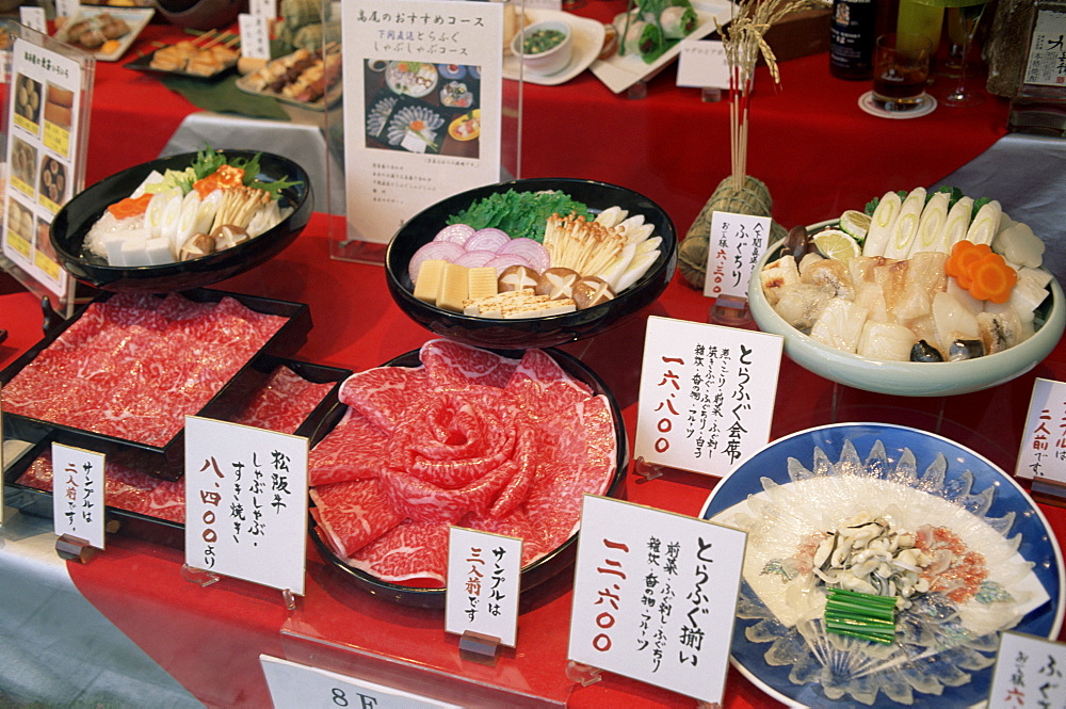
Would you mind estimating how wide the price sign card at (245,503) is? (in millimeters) 99 millimeters
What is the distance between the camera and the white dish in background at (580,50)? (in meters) 1.735 meters
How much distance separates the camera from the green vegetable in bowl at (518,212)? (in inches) 50.5 inches
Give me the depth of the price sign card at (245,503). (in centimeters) 101.7 centimeters
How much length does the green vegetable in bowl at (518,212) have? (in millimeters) 139 millimeters
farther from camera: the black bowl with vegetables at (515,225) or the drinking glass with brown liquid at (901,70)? the drinking glass with brown liquid
